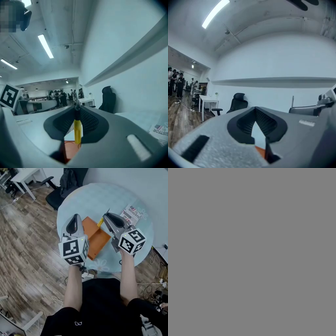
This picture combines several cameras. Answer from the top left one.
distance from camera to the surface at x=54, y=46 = 62.1 in
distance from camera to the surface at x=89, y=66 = 64.5 in
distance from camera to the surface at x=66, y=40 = 58.3 in
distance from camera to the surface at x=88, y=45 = 54.2 in
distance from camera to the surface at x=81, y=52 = 86.2 in
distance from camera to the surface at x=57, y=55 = 87.4 in
